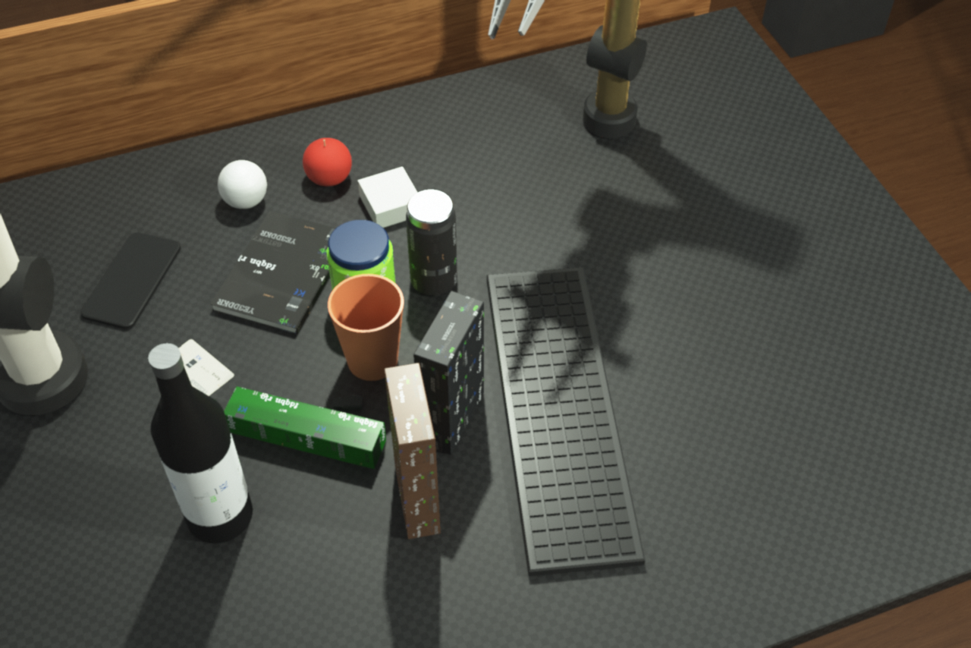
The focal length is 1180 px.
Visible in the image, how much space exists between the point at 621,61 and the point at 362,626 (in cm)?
84.6

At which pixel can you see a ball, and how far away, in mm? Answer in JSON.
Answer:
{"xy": [242, 184], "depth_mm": 1612}

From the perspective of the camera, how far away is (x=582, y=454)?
139.4 cm

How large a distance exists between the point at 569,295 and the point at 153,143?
2.432 feet

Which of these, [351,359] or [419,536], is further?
[351,359]

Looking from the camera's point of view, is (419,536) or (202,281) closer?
(419,536)

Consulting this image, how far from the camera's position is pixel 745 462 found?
1.404 meters

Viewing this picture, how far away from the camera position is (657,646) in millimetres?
1261

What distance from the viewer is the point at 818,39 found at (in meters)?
3.106

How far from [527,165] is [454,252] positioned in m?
0.263

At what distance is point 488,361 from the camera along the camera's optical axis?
1.496m

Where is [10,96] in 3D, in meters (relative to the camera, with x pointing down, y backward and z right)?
(-0.326, -1.700, -0.681)

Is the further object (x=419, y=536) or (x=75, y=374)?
(x=75, y=374)

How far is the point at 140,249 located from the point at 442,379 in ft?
1.792

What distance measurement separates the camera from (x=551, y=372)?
146.5 centimetres

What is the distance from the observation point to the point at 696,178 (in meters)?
1.701

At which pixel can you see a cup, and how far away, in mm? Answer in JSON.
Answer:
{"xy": [368, 312], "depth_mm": 1475}

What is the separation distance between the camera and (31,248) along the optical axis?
161.4cm

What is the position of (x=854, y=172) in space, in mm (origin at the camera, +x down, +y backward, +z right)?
(-218, -1709, 533)
